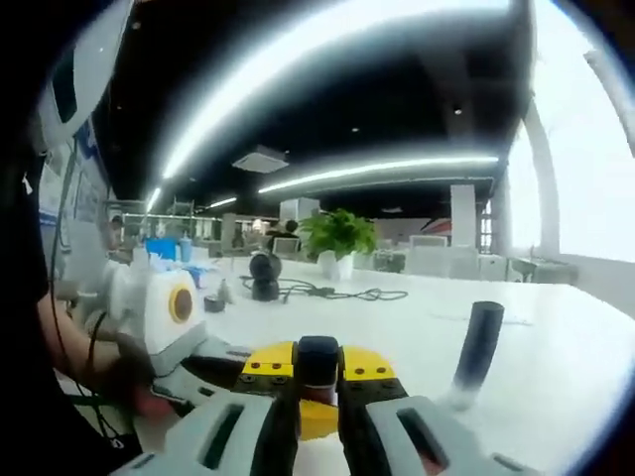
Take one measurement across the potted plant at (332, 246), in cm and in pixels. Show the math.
Real size ≈ 30.4 cm
Endpoints: (309, 253), (375, 234)
Size in pixels = √((375 - 309)² + (253 - 234)²) = 69 px
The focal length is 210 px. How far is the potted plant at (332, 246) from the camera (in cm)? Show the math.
Distance = focal length · real size / size in pixels = 210 · 30.4 / 69 = 92.5 cm
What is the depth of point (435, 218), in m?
4.56
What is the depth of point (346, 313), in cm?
49.1
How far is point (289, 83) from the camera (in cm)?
182.8
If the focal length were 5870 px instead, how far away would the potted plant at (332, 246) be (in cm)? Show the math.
Distance = focal length · real size / size in pixels = 5870 · 30.4 / 69 = 2586.2 cm
